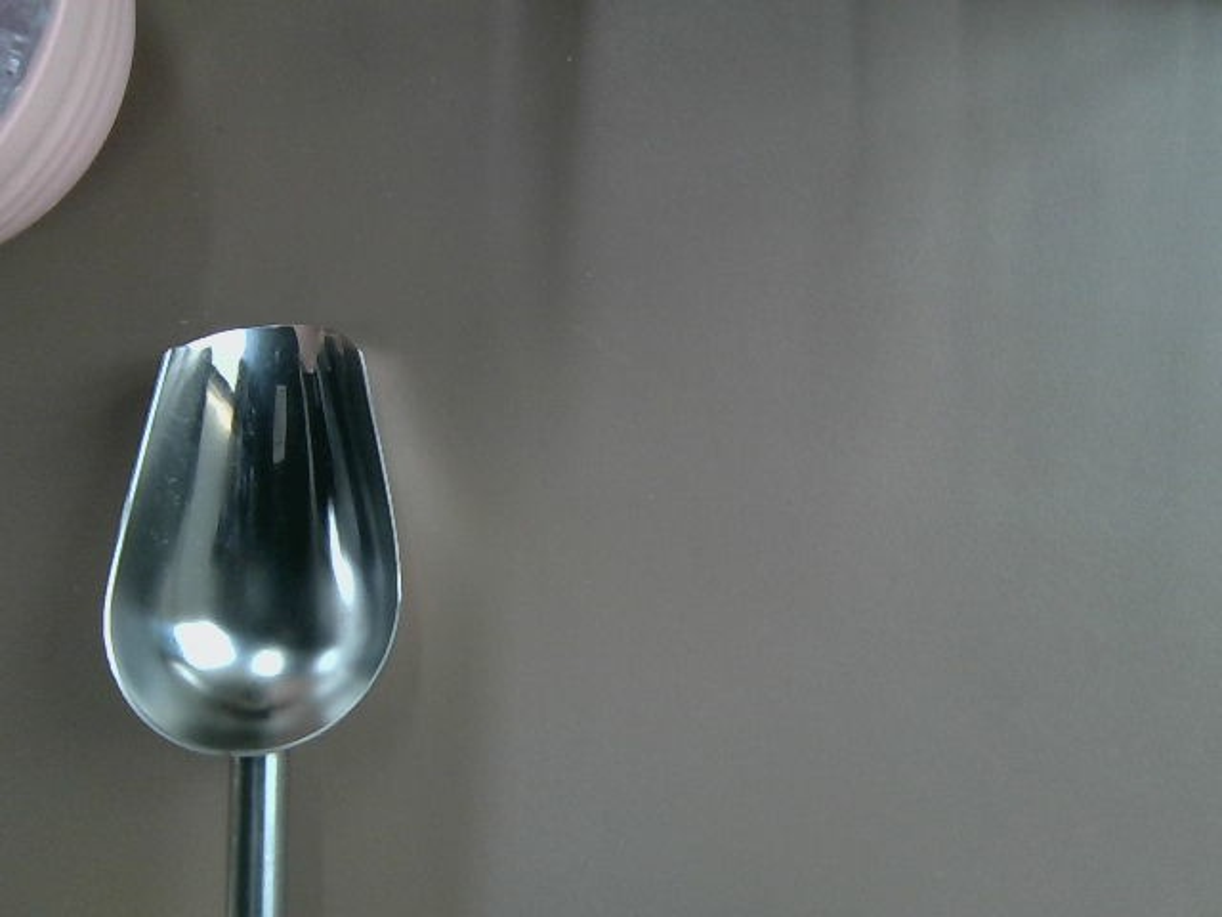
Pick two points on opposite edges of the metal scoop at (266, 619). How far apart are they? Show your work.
True span ≈ 9.4 cm
Endpoints: (109, 587), (388, 645)
Span in pixels = √((388 − 109)² + (645 − 587)²) = 285 px
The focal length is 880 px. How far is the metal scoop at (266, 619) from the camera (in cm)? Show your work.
Depth = focal length × true span ÷ span in pixels = 880 × 9.4 ÷ 285 = 29.0 cm
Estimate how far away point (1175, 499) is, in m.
0.330
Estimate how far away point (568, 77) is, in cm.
32.7
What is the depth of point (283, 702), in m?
0.296
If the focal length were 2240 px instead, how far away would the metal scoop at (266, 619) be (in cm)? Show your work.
Depth = focal length × true span ÷ span in pixels = 2240 × 9.4 ÷ 285 = 73.9 cm
